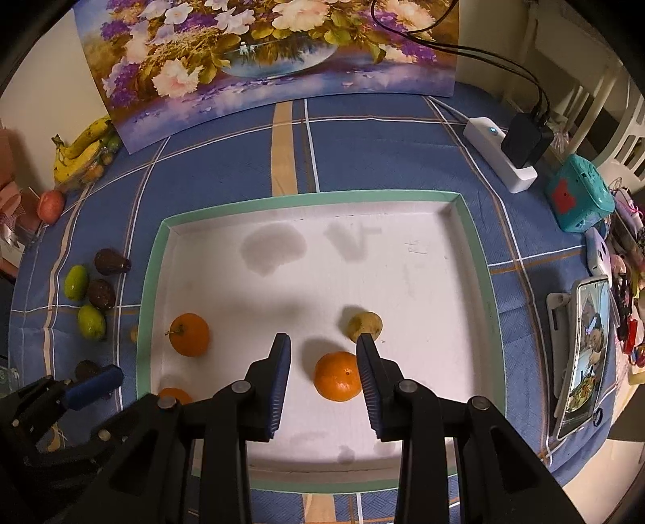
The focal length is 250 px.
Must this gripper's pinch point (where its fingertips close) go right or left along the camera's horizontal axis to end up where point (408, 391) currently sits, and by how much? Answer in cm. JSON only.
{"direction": "right", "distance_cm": 2.7}

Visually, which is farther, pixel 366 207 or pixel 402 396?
pixel 366 207

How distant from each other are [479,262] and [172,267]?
28.5 centimetres

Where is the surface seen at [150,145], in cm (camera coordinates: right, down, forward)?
(-30.1, -23.2, 31.4)

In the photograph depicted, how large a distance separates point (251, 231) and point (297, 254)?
5.2 cm

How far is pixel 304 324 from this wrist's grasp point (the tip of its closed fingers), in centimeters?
6.3

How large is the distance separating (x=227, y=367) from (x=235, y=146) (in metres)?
0.257

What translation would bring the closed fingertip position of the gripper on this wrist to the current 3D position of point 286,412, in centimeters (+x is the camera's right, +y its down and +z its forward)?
(-2.7, 6.7, 3.8)

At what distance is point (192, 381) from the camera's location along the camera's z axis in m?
0.178

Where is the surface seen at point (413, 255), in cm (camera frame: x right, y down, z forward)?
(8.0, -1.8, 20.3)

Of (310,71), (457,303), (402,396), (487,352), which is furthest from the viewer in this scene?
(310,71)

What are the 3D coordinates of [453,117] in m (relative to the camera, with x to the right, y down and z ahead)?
(0.200, -0.240, 0.276)

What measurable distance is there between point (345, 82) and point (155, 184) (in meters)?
0.311

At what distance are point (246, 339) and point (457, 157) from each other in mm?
305

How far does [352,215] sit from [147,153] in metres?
0.366

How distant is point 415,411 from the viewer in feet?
0.200

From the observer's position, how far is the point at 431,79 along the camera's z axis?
0.269 m

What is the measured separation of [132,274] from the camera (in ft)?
0.733

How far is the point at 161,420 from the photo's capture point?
0.054 metres

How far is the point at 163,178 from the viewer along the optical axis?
0.267 m

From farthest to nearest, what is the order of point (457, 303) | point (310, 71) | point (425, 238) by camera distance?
point (310, 71) → point (425, 238) → point (457, 303)

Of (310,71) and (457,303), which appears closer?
(457,303)

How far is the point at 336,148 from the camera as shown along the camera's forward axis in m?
0.251

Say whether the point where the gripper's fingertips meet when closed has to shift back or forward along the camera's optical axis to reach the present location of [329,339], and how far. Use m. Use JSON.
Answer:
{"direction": "forward", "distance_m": 0.055}

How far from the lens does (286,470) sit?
149mm

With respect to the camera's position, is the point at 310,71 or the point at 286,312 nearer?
the point at 286,312

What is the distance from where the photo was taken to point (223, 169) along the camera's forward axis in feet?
0.838
